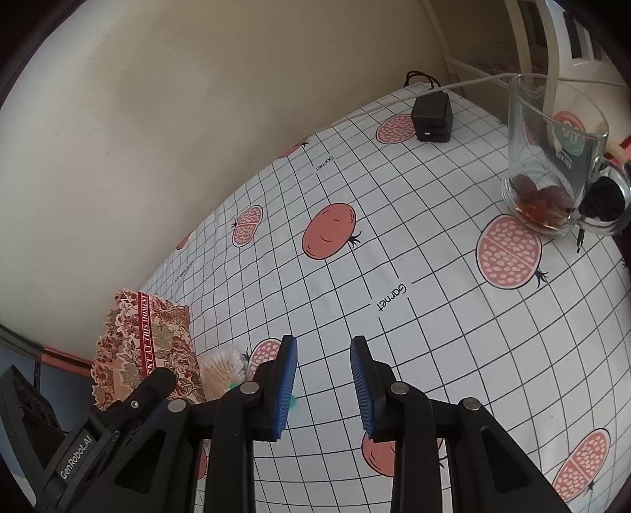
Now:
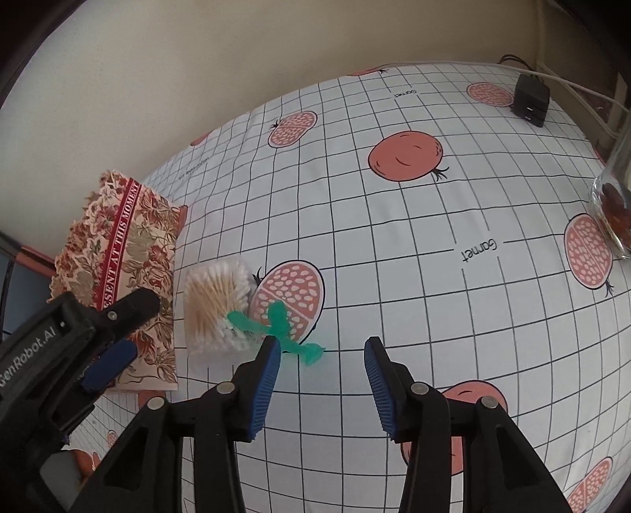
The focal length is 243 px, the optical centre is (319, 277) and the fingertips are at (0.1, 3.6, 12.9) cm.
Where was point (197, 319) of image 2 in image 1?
[212, 392]
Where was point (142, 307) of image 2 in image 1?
[160, 389]
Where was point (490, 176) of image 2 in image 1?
[397, 225]
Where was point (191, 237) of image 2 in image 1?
[197, 332]
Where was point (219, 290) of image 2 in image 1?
[223, 370]
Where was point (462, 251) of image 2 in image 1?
[377, 303]
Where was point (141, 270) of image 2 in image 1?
[170, 355]
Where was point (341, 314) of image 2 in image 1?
[302, 370]
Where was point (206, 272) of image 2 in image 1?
[211, 360]
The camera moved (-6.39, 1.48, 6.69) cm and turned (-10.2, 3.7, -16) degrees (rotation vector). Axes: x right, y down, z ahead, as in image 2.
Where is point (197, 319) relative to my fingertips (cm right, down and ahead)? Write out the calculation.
In image 1: (212, 392)
Lens distortion: too large to triangulate
Estimated depth: about 17.5 cm
Right of the camera: about -9.8 cm
Down from the camera: about 3.3 cm
Offset = (right, down, depth) - fingertips = (-9.8, 3.3, 17.5) - (0.1, 3.6, 12.9) = (-9.9, -0.3, 4.6) cm
Is that point where the fingertips would close? no
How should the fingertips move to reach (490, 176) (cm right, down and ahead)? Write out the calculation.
In image 1: (397, 225)
Lens distortion: too large to triangulate
Estimated depth: about 15.2 cm
Right of the camera: about 14.2 cm
Down from the camera: about -8.4 cm
Offset = (right, down, depth) - fingertips = (14.2, -8.4, 15.2) - (0.1, 3.6, 12.9) = (14.1, -12.0, 2.3) cm
Is that point where the fingertips would close? no
